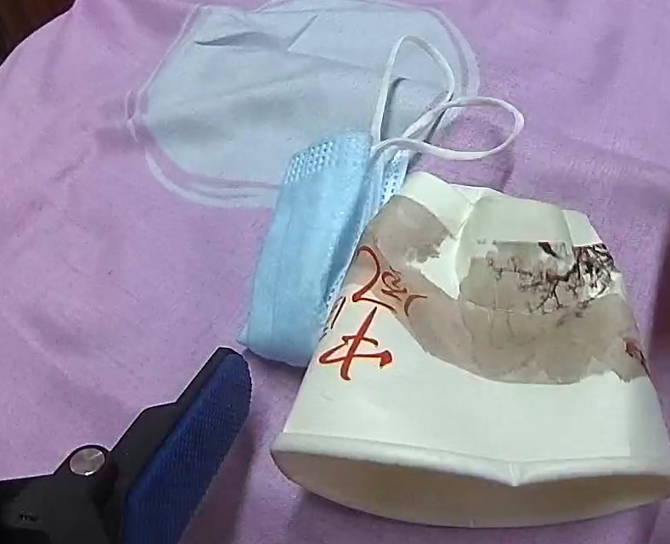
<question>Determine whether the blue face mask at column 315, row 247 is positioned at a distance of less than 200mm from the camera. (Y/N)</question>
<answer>Y</answer>
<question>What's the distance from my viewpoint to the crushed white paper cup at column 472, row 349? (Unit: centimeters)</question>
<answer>~10.1cm</answer>
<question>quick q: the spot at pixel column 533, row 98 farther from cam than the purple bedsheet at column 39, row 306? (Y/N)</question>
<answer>Y</answer>
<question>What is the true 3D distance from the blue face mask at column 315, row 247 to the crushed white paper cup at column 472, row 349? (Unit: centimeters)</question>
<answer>~5.3cm</answer>
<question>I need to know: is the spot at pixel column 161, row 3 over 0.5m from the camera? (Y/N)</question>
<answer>N</answer>
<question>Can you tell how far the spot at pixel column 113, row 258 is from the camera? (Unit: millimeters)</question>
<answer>~175mm</answer>
